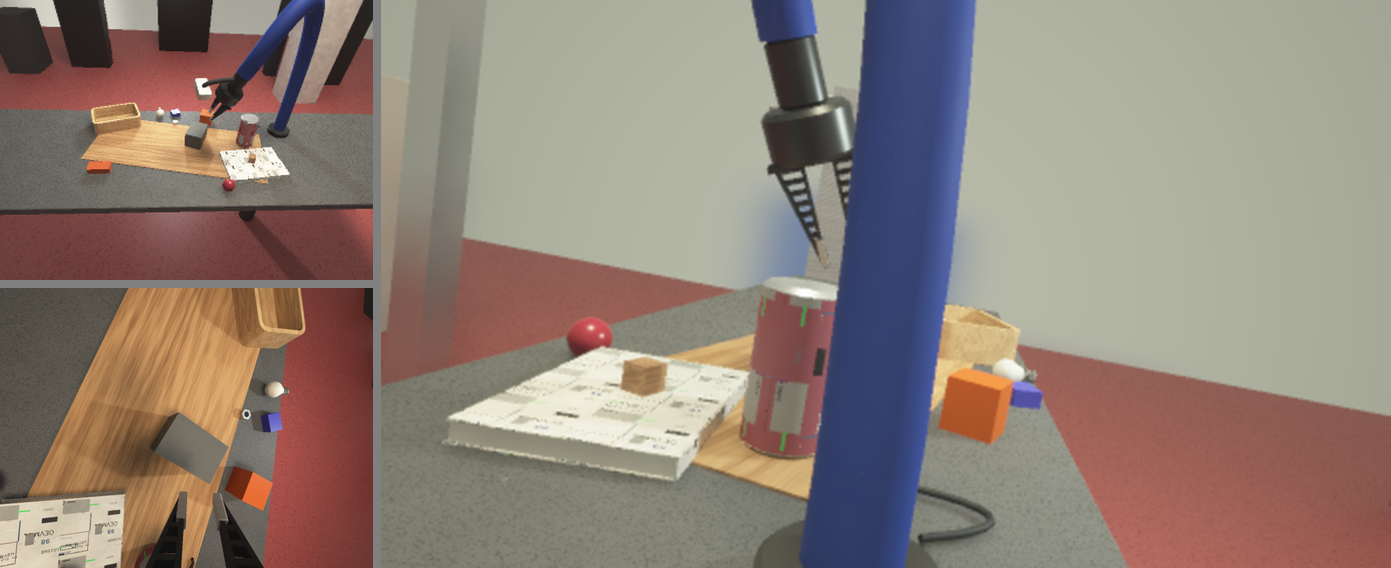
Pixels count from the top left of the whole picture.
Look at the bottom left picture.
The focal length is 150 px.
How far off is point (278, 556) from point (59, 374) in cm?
169.8

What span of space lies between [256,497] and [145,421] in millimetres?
228

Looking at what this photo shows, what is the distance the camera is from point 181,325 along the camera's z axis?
10.88 inches

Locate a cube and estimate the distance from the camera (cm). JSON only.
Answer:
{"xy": [249, 487], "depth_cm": 25.7}

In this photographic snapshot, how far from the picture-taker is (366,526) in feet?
5.295

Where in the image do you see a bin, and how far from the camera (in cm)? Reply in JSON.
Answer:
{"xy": [274, 315], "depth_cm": 35.2}

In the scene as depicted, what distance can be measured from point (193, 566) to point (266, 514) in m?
0.181

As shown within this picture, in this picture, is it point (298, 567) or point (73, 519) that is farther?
point (298, 567)

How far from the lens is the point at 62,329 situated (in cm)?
21.7

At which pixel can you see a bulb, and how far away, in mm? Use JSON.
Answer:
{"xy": [275, 389], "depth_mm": 313}

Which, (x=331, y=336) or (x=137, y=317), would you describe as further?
(x=331, y=336)

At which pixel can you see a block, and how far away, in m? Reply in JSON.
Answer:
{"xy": [190, 447], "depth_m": 0.211}

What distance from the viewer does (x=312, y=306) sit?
1421mm

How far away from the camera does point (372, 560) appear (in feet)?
5.352

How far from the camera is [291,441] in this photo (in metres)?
1.272

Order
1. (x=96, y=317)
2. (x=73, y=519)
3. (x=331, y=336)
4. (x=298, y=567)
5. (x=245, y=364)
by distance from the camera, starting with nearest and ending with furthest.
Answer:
(x=73, y=519) → (x=96, y=317) → (x=245, y=364) → (x=298, y=567) → (x=331, y=336)

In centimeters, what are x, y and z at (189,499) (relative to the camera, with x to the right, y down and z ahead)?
(0.5, 12.7, 27.1)

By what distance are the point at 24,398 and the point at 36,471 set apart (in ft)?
0.322

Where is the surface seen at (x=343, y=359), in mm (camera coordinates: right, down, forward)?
(1622, -705, 1567)

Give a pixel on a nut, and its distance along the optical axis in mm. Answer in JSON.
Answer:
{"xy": [246, 414], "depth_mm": 315}

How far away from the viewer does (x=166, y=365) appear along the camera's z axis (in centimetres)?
26.4

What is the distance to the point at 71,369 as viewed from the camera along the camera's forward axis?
0.719ft
